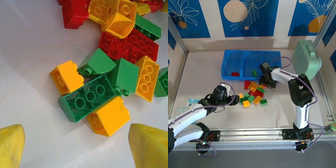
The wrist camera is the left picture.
For my lab report, what is the width of the orange-yellow block located at <109, 117>? In cm, please. A rough figure will do. Spell it out.
Three centimetres.
How far does the orange-yellow block located at <109, 117> extend at its longest? In cm, please. A rough figure will do. Spell it out.
Five centimetres.
From this vantage point, how far off is the upturned green brick located at <89, 99>? In cm, please. A rough figure will do. Spell it out.
Eighteen centimetres.
How far do you reckon the orange-yellow block located at <109, 117> is from the upturned green brick located at <89, 99>? In cm, please. A rough figure will do. Spell it out.
Three centimetres.
